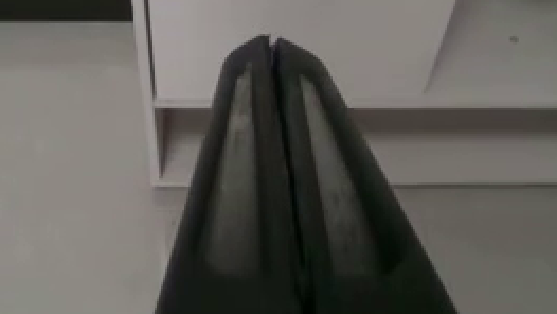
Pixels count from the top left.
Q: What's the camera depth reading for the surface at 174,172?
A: Depth: 579 millimeters.
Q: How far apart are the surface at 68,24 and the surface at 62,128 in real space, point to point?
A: It's about 128 millimeters.
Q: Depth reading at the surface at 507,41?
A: I'd estimate 546 millimeters.
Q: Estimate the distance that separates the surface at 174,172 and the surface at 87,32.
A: Just about 191 millimeters.
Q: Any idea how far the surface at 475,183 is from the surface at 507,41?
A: That's roughly 133 millimeters.
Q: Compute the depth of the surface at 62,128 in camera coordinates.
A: Approximately 604 millimeters.
